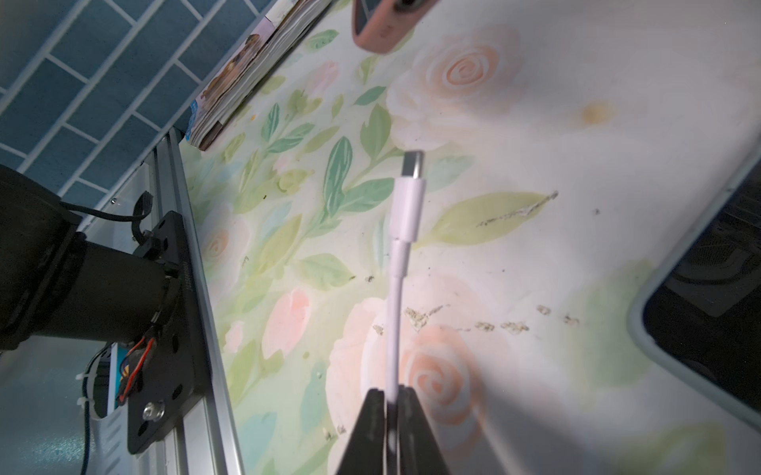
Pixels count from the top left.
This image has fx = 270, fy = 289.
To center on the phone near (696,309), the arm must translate right.
